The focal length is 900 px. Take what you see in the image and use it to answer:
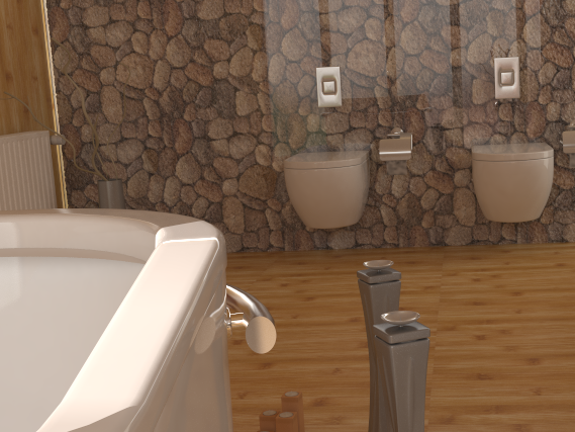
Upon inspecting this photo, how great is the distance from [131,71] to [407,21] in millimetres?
1428

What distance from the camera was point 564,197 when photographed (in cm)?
435

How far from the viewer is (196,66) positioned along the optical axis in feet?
15.1

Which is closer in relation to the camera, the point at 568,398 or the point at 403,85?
the point at 568,398

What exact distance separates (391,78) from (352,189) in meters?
0.67

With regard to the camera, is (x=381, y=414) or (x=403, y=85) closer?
(x=381, y=414)

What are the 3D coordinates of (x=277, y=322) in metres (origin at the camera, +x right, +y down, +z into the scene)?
(-0.04, 0.39, 3.34)

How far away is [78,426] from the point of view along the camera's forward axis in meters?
0.82

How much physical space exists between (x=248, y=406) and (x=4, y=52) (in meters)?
2.54

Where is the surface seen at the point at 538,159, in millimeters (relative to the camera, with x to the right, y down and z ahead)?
(1107, -251, 3889)

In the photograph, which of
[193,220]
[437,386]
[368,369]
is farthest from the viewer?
[368,369]

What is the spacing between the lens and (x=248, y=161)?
463 centimetres

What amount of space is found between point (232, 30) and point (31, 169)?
118 cm

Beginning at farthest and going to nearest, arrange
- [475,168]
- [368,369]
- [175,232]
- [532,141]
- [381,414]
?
[532,141]
[475,168]
[368,369]
[381,414]
[175,232]

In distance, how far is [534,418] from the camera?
2.24 metres

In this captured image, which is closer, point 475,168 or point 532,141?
point 475,168

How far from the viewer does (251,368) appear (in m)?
2.82

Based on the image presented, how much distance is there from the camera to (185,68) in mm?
4615

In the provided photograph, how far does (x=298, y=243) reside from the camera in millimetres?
4649

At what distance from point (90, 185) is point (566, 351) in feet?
9.42

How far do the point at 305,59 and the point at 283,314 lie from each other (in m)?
1.56

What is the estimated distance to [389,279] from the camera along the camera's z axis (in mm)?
1936

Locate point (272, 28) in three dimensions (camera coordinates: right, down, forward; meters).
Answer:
(-0.07, -0.93, 4.50)
